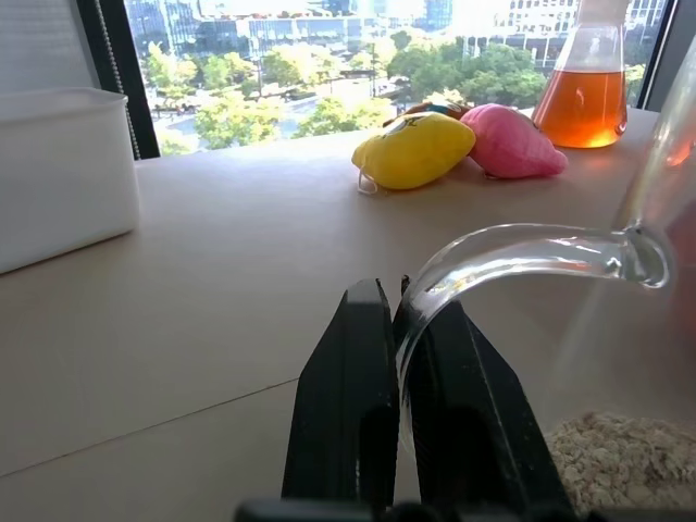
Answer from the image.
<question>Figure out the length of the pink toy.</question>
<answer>9 cm</answer>
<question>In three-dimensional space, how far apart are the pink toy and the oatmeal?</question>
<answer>28 cm</answer>
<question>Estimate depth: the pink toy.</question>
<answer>35 cm</answer>
